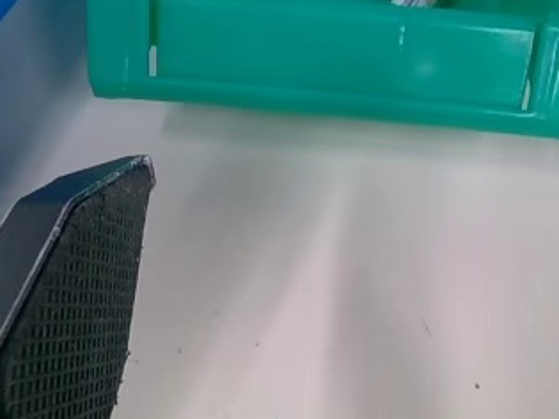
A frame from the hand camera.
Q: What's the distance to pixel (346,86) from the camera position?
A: About 175 millimeters.
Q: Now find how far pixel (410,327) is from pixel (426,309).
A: approx 6 millimeters
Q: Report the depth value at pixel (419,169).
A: 186 millimeters from the camera.
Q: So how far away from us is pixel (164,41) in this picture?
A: That's 172 millimeters.
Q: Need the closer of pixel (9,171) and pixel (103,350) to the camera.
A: Should be pixel (103,350).
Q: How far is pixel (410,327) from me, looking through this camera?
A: It's about 169 millimeters away.
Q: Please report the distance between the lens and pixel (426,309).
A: Close to 171 millimeters.
